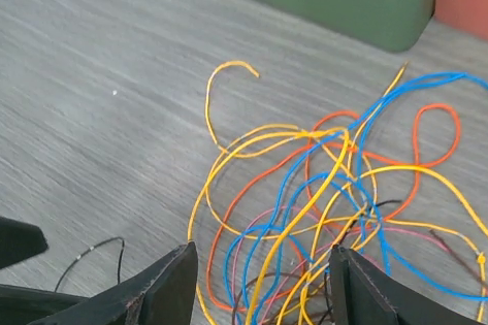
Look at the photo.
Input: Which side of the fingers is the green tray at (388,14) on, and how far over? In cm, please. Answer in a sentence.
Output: Measured left/right from the fingertips, the green tray at (388,14) sits 7.1 centimetres right.
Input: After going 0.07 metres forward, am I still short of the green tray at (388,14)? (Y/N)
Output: Y
